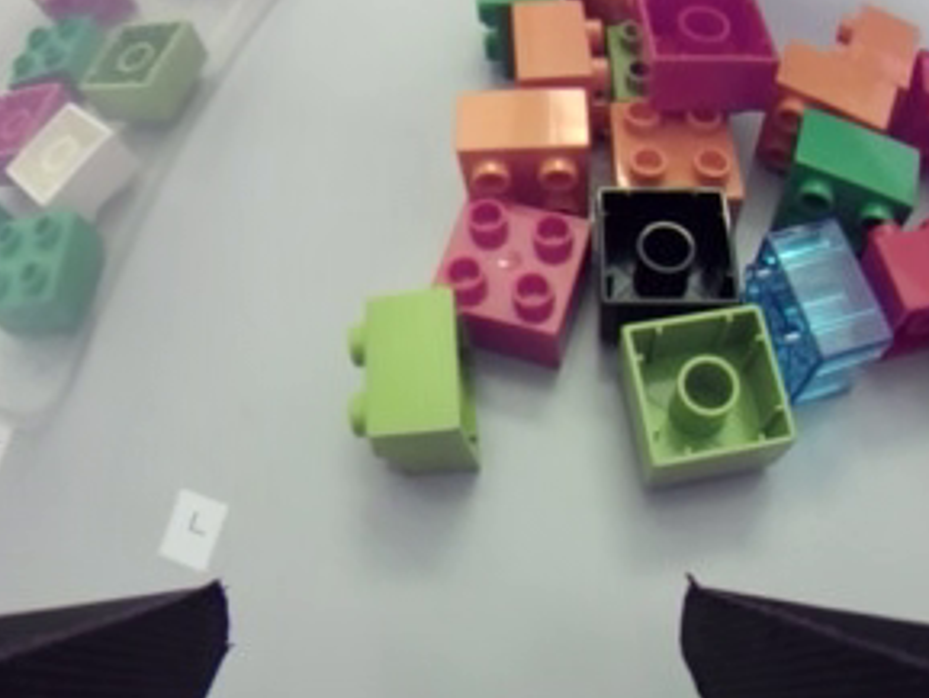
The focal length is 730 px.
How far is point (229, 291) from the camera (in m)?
0.198
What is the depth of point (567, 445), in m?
0.168
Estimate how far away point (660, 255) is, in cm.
16.2
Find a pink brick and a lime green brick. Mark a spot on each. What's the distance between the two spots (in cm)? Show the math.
Pink brick: pixel (515, 258), depth ≈ 16.3 cm
Lime green brick: pixel (413, 406), depth ≈ 14.3 cm
Gap across the image ≈ 4.1 cm
Depth gap = 16.3 − 14.3 = 2.0 cm
Straight-line distance = √(gap across the image² + depth gap²) = √(4.1² + 2.0²) = 4.6 cm
